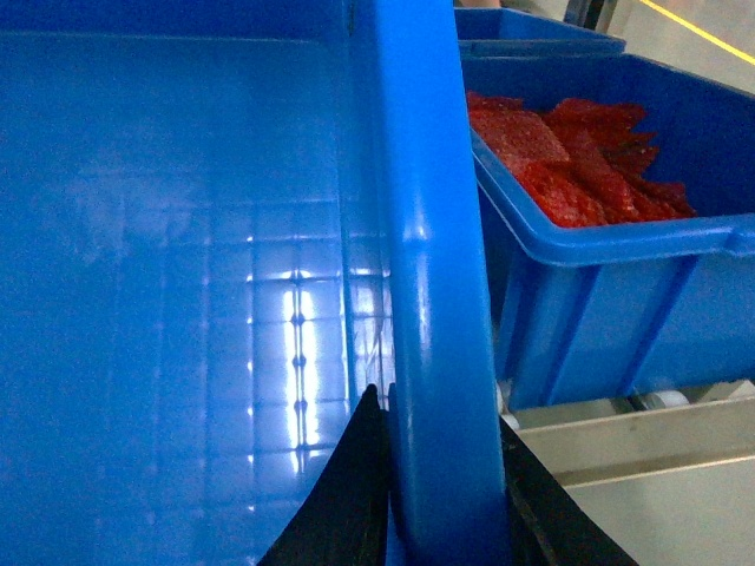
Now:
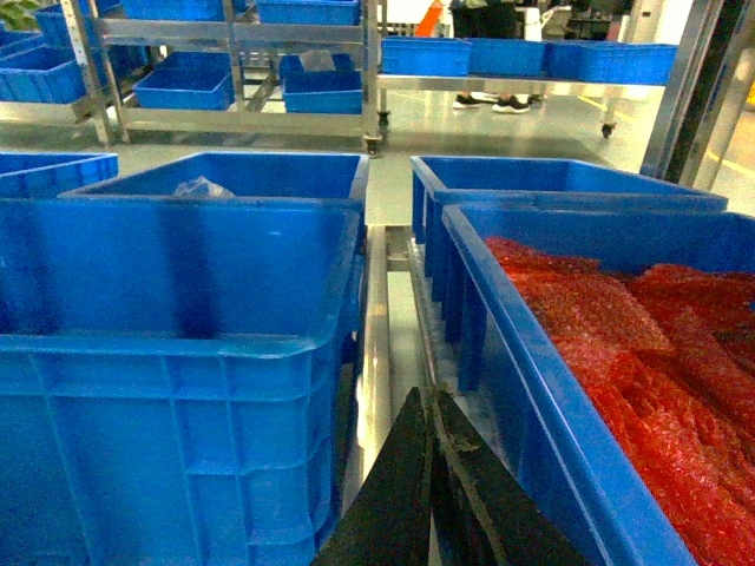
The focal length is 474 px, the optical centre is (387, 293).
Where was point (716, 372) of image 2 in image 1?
[597, 173]
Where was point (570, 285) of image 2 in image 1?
[499, 120]
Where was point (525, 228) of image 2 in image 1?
[465, 74]
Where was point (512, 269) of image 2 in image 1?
hidden
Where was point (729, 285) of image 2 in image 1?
[617, 113]
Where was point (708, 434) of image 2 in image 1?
[584, 208]
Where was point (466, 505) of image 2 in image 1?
on the gripper
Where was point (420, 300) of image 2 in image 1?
hidden
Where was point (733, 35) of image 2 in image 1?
out of view
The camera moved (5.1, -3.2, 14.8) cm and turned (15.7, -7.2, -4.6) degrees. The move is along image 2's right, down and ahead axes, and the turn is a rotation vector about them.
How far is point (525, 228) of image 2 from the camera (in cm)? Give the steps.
In image 1: (465, 74)
Lens distortion: small
Without the rotation = (465, 74) rotated by (-15.7, 7.2, 4.6) degrees = (531, 222)
Parallax in x = 531 - 525 = 6 px, too small to triangulate
Depth by eye ≈ 55.4 cm
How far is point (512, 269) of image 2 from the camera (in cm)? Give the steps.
In image 1: hidden, so can't triangulate
Depth by eye ≈ 50.8 cm
